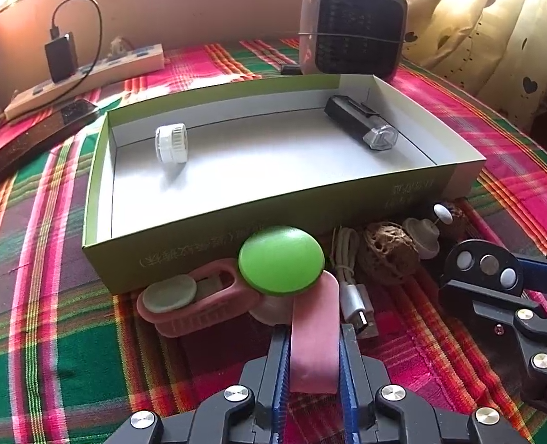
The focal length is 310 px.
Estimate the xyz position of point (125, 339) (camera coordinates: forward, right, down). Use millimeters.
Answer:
(122, -69, 51)

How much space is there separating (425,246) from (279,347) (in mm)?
95

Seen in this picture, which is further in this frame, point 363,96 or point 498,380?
point 363,96

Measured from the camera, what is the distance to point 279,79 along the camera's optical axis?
240 mm

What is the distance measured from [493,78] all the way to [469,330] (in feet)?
2.798

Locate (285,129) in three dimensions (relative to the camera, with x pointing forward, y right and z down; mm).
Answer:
(240, 8, -74)

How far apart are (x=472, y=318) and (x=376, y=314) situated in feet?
0.155

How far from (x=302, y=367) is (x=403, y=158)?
0.608 ft

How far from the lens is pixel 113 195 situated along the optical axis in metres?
0.183

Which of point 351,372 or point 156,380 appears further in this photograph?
point 156,380

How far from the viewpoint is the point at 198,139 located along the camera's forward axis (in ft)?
0.750

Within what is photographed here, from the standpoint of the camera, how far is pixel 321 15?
26.4cm

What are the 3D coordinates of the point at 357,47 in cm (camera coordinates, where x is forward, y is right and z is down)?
(28.7, 8.3, -19.2)

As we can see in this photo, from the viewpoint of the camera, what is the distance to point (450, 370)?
11.1 centimetres

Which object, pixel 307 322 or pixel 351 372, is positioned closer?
pixel 351 372

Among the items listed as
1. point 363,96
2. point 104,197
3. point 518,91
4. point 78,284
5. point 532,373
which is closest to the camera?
point 532,373

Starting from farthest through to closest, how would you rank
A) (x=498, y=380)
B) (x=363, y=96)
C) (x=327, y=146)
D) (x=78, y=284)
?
(x=363, y=96) → (x=327, y=146) → (x=78, y=284) → (x=498, y=380)

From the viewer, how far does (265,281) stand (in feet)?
0.364

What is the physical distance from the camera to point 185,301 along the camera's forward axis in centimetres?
11.2

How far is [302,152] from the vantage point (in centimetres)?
21.9

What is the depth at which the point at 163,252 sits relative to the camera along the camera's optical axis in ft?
0.414

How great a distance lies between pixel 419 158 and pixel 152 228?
0.203m
